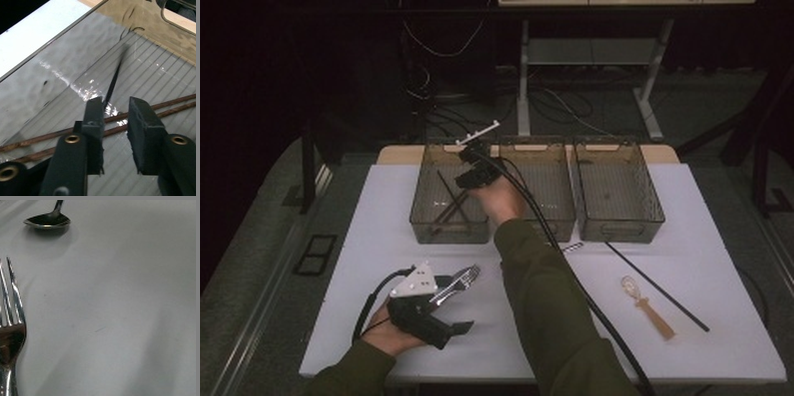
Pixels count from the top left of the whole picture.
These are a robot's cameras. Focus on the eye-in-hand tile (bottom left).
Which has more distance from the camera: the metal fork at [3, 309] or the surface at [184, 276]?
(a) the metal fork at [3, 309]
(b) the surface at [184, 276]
(b) the surface at [184, 276]
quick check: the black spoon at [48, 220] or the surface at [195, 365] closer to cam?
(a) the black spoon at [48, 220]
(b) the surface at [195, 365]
(b) the surface at [195, 365]
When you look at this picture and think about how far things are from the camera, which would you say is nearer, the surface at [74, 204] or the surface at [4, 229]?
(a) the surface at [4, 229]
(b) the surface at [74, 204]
(a) the surface at [4, 229]
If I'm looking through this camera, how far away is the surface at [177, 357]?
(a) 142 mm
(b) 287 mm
(a) 142 mm
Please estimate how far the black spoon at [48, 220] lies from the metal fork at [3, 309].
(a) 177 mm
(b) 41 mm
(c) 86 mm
(c) 86 mm
